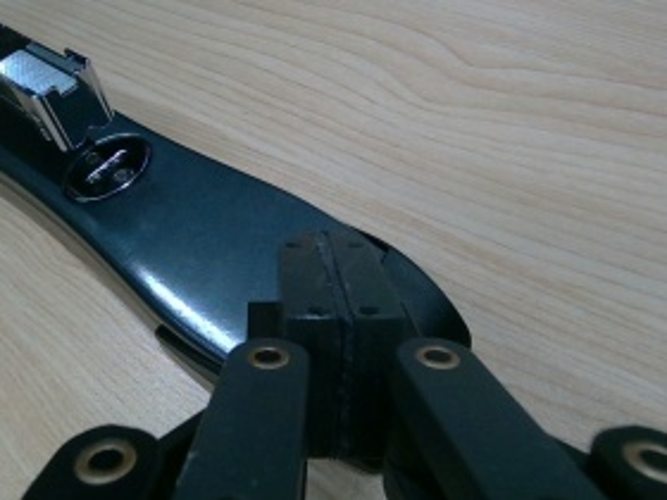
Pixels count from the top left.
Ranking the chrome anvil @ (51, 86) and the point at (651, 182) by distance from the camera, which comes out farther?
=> the point at (651, 182)
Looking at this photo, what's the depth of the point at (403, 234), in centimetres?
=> 14.6 cm
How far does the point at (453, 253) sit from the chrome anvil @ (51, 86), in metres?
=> 0.113 m
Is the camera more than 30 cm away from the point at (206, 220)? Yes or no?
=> no
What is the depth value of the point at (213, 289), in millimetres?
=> 103 mm
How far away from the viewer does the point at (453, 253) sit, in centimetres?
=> 14.1 cm
